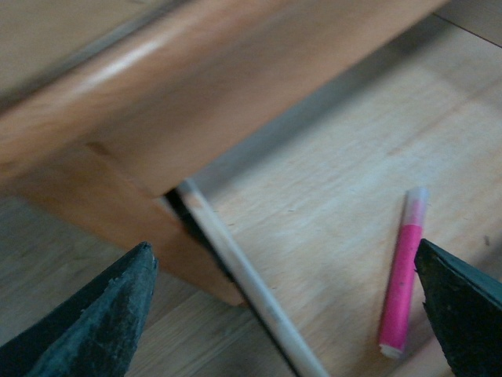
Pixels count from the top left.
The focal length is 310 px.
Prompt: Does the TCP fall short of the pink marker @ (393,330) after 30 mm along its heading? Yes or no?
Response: yes

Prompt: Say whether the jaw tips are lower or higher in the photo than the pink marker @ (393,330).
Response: The jaw tips are higher in the photo.

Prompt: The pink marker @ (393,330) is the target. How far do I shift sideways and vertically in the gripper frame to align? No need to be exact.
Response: It's 9 cm to the right and 12 cm down.

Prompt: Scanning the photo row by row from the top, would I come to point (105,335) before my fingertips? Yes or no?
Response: No.

